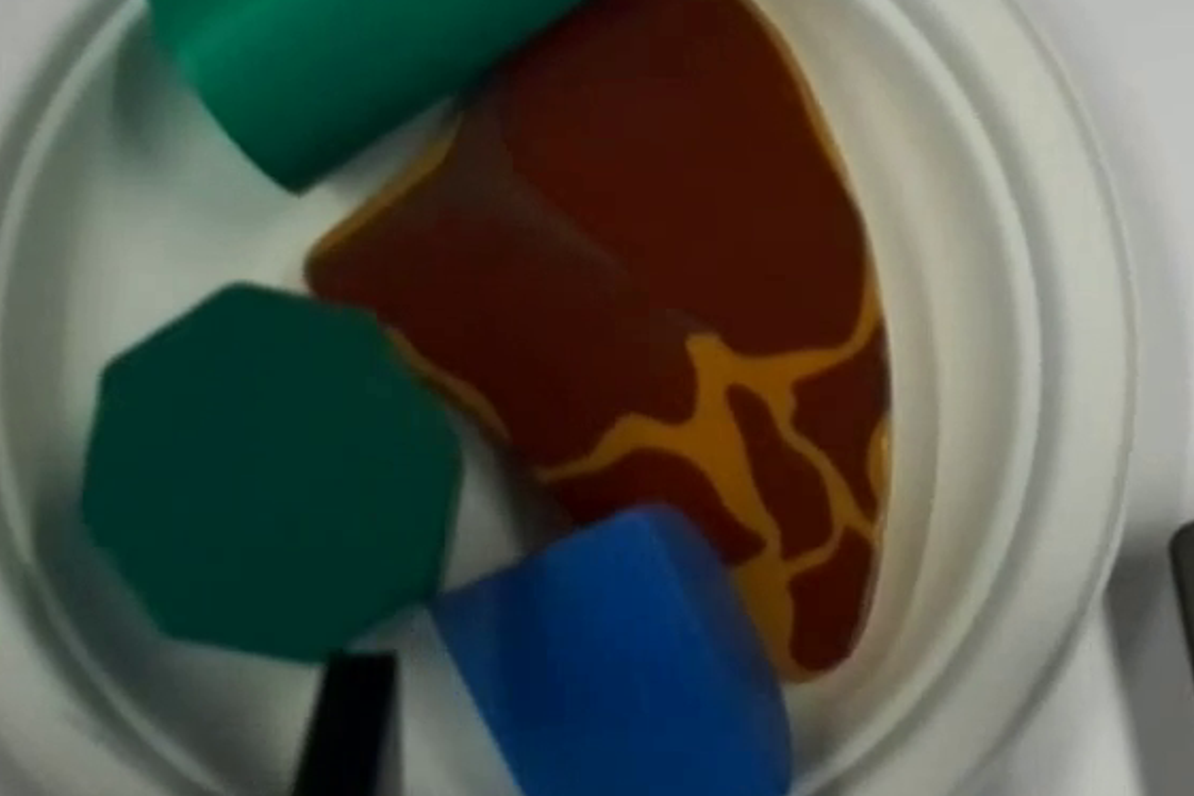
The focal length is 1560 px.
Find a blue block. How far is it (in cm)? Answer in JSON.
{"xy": [622, 690], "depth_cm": 16.9}
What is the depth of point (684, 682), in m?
0.167
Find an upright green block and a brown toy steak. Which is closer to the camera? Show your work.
Upright green block: at (273, 469), depth ≈ 16.4 cm
Brown toy steak: at (686, 188), depth ≈ 18.7 cm
Comparison: 16.4 < 18.7
Closer: upright green block
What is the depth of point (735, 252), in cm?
18.8
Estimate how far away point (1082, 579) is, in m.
0.193
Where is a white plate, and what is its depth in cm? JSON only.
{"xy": [1065, 384], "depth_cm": 19.3}
